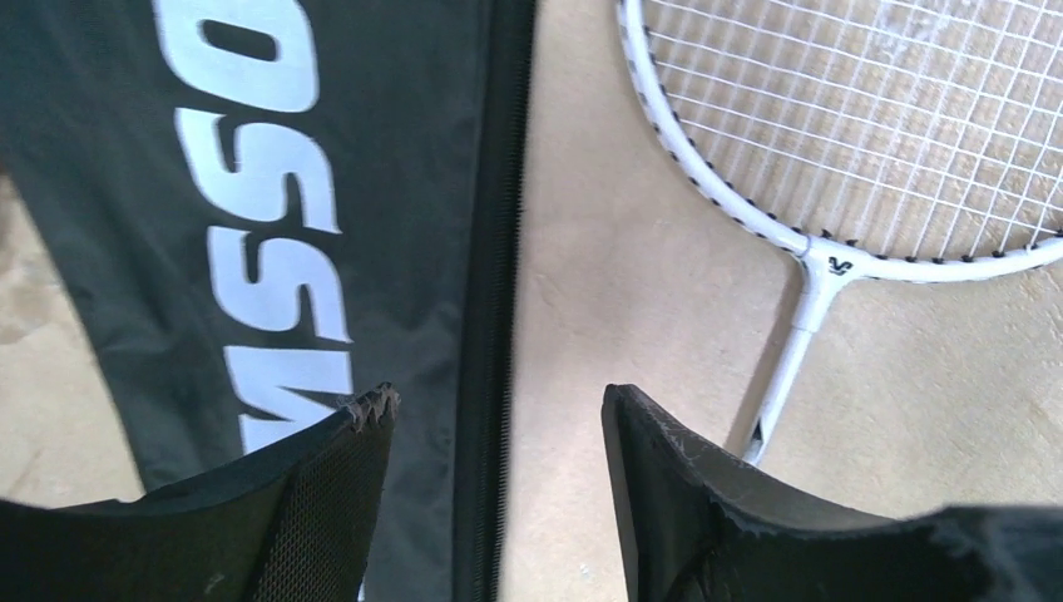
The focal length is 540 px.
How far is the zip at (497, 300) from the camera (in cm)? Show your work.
Actual size ≈ 1.7 cm
Opposite edges: (467, 299), (514, 302)
Apparent size = √((514 − 467)² + (302 − 299)²) = 47 px
Depth = focal length × actual size / apparent size = 540 × 1.7 / 47 = 19.5 cm
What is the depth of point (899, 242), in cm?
18.4
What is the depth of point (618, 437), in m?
0.141
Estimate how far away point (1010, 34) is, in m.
0.170
